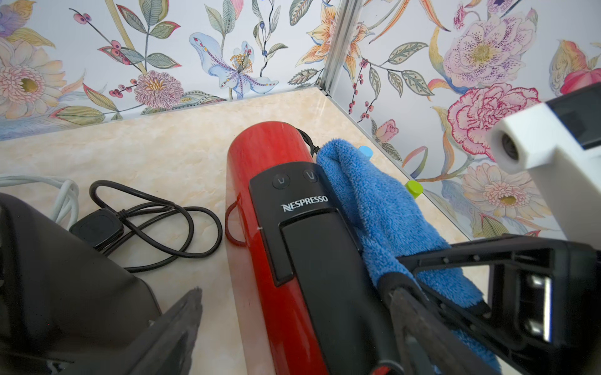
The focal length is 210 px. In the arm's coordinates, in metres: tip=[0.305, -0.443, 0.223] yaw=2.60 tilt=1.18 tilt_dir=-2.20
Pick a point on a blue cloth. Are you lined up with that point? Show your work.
Blue cloth: pixel (395, 232)
Where the gripper would land if it went straight down: (291, 308)
Gap right in the image ≈ 0.064 m
Gap up in the image ≈ 0.041 m
Image right, in the arm's axes = (cos(yaw), sin(yaw)) = (cos(2.60), sin(2.60)) = (-0.857, 0.516)
Image up, in the arm's axes = (-sin(yaw), cos(yaw)) = (-0.516, -0.857)
Move = gap right × image right + gap up × image up = 0.064 × (-0.857, 0.516) + 0.041 × (-0.516, -0.857) = (-0.076, -0.002) m
Goal = tip + move = (0.305, -0.443) + (-0.076, -0.002) = (0.229, -0.445) m
Length of the move = √((-0.076)² + (-0.002)²) = 0.076 m
Lined up (within 0.02 m)? 0.076 ≥ 0.02, so no
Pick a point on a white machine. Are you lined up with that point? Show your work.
White machine: pixel (545, 139)
Where the gripper would land if it went straight down: (291, 308)
Gap right in the image ≈ 0.124 m
Gap up in the image ≈ 0.066 m
Image right, in the arm's axes = (cos(yaw), sin(yaw)) = (cos(2.60), sin(2.60)) = (-0.857, 0.516)
Image up, in the arm's axes = (-sin(yaw), cos(yaw)) = (-0.516, -0.857)
Move = gap right × image right + gap up × image up = 0.124 × (-0.857, 0.516) + 0.066 × (-0.516, -0.857) = (-0.140, 0.007) m
Goal = tip + move = (0.305, -0.443) + (-0.140, 0.007) = (0.165, -0.436) m
Length of the move = √((-0.140)² + 0.007²) = 0.140 m
Lined up (within 0.02 m)? 0.140 ≥ 0.02, so no
